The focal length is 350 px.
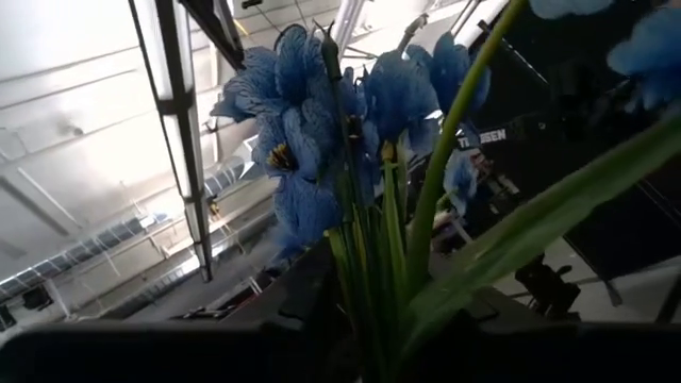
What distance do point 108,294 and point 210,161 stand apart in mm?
1816

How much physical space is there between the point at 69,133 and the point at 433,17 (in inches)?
132.30

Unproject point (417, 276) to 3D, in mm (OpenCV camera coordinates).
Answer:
(18, 20, 84)

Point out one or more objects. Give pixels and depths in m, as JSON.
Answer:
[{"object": "blossoms", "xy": [320, 138], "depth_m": 0.106}]

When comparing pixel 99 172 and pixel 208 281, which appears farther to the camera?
pixel 208 281

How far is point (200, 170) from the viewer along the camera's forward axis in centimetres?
235.7

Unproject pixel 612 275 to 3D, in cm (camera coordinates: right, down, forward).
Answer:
(159.3, 47.6, 201.1)

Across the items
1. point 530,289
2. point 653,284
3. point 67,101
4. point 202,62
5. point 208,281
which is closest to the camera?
point 530,289

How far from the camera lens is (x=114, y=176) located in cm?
312.8

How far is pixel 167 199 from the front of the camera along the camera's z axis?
139.81 inches

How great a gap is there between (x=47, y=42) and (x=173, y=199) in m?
1.752

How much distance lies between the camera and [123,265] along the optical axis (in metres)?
3.739

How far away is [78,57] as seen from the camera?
2313 millimetres

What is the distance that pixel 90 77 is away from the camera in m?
2.454

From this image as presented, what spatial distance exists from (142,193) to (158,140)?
641 mm

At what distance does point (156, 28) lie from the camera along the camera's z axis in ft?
4.479

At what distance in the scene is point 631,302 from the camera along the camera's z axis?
179.3cm

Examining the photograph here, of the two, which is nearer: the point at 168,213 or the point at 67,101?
the point at 67,101
